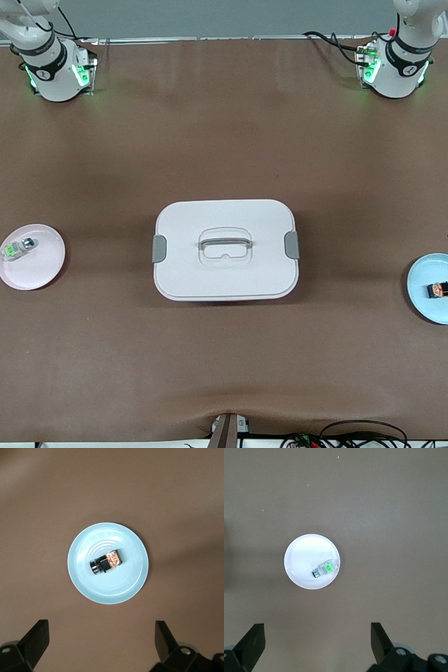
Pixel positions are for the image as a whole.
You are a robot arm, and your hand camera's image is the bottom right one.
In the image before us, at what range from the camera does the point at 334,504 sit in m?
0.586

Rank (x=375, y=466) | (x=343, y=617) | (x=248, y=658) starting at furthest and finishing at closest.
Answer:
(x=343, y=617)
(x=375, y=466)
(x=248, y=658)

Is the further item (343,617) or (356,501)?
(343,617)

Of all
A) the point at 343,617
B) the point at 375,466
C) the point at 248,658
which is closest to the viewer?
the point at 248,658

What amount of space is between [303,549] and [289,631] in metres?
0.301

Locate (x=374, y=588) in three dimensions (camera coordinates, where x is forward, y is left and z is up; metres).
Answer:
(0.630, -0.134, -0.098)

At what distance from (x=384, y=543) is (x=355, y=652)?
1.342 feet

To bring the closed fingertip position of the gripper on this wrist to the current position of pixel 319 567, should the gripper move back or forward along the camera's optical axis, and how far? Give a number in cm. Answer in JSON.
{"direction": "forward", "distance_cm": 42.3}

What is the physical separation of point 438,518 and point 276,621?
0.658 meters

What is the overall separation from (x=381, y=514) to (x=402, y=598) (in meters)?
0.301

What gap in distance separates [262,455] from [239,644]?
610 millimetres

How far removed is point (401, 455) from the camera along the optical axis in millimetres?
573

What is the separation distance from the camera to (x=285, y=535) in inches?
23.37

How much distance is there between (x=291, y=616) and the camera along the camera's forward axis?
63.2cm

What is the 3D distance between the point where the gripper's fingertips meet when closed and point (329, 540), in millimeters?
444

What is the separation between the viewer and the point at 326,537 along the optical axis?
60.0cm

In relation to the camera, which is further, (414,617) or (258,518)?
(414,617)

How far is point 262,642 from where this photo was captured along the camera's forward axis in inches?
5.66

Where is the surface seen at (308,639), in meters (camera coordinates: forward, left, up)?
(0.647, 0.101, -0.288)

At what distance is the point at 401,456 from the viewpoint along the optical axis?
574 millimetres

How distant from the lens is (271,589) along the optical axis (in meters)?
0.616

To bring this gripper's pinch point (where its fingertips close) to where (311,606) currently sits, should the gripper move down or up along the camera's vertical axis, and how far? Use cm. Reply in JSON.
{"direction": "down", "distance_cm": 10.2}

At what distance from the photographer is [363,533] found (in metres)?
0.602

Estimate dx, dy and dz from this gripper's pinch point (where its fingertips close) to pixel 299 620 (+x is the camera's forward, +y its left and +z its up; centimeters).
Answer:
(47.2, 11.2, -15.6)

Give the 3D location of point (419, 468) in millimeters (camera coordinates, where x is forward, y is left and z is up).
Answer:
(581, -265, 291)

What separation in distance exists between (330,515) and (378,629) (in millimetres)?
500
